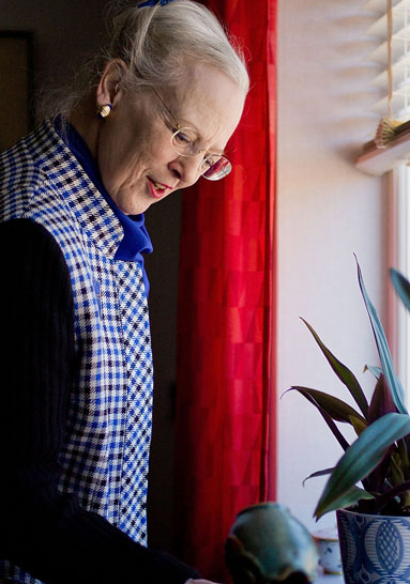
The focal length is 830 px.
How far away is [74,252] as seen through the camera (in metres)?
0.99

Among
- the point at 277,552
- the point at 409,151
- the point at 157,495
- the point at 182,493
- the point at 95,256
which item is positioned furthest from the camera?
the point at 157,495

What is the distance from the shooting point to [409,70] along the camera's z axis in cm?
150

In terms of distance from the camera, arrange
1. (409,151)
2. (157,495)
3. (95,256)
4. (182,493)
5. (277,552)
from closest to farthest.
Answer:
(277,552)
(95,256)
(409,151)
(182,493)
(157,495)

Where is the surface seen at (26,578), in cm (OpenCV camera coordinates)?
(-21, 34, 100)

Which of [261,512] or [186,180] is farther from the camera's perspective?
[186,180]

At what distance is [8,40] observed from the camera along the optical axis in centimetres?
262

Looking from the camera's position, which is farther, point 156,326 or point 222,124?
point 156,326

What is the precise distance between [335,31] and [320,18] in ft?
0.12

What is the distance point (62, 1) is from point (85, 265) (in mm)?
1853

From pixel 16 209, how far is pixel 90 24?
72.5 inches

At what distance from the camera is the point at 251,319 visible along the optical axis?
1510mm

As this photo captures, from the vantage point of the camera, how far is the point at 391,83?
1489 mm

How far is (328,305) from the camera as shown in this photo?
5.26 ft

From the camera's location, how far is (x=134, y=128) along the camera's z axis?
1.14 metres

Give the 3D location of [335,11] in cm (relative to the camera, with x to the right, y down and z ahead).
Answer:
(25, -54, 163)

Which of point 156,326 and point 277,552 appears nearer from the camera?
point 277,552

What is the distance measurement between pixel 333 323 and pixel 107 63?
684 mm

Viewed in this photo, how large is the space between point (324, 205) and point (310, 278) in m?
0.14

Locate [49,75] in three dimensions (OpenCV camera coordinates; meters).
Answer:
(-0.47, -0.66, 2.62)

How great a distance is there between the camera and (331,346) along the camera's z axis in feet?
5.26

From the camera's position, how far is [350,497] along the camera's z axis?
94cm

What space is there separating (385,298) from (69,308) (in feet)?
2.93
